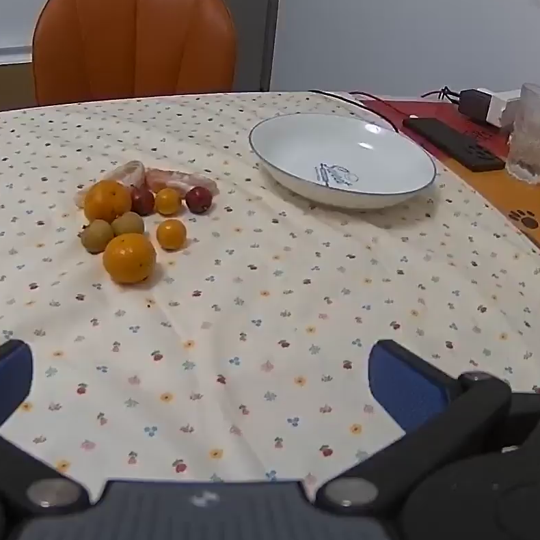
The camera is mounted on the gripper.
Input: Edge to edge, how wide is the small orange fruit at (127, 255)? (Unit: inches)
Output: A gripper closing on the small orange fruit at (127, 255) needs an opening of about 1.6 inches.
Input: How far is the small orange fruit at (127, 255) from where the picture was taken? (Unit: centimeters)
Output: Relative to the camera, the small orange fruit at (127, 255) sits at a depth of 37.4 centimeters.
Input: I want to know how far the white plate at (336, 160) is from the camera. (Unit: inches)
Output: The white plate at (336, 160) is at a depth of 22.9 inches.
